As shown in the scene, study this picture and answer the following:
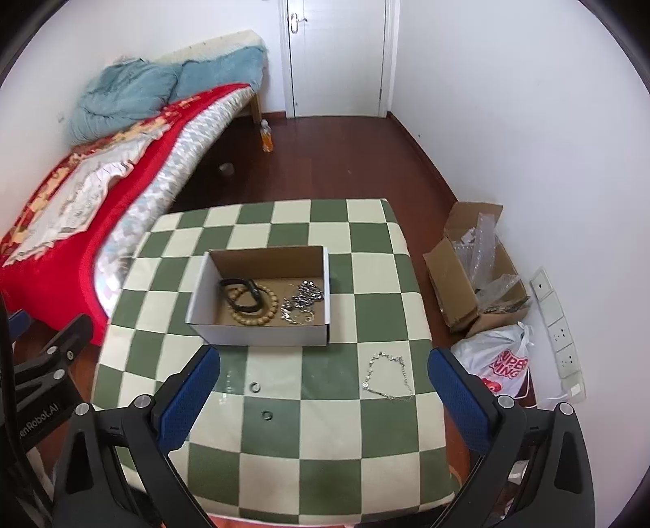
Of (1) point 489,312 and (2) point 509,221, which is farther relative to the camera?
(2) point 509,221

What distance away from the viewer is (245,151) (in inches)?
63.07

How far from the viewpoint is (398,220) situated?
114.9 centimetres

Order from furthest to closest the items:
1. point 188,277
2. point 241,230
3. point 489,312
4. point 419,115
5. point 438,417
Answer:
point 419,115, point 489,312, point 241,230, point 188,277, point 438,417

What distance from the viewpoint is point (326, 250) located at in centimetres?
34.8

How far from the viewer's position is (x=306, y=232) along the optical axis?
468 mm

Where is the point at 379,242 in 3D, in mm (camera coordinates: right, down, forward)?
(105, -62, 453)

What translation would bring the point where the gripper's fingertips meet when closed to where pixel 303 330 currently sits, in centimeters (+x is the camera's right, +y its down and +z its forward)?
(-2.4, 3.0, 16.8)

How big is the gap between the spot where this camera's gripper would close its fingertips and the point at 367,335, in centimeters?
23.5

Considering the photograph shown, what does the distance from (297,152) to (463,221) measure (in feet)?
3.966

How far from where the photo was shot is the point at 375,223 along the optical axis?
482 millimetres

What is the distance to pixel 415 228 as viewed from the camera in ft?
3.684

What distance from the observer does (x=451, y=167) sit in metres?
1.142

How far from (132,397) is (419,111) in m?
2.002

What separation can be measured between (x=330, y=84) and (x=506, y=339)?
229.4 cm

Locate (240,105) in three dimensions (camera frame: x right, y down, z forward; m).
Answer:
(-0.511, -1.052, 1.223)

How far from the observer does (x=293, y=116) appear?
6.639 ft

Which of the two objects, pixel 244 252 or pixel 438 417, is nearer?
pixel 438 417

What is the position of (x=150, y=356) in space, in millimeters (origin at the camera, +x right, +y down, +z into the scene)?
(-281, 132, 321)

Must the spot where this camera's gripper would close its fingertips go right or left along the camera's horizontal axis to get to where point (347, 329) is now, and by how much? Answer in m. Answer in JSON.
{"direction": "right", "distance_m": 0.035}

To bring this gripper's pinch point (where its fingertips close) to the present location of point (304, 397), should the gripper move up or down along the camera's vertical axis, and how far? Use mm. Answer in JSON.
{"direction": "down", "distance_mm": 123}

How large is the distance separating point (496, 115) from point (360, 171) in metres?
0.876

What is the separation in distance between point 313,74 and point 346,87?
325 mm

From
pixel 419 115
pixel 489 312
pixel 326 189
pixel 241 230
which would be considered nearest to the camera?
pixel 241 230

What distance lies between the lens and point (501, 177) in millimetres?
748

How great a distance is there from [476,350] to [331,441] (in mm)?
591
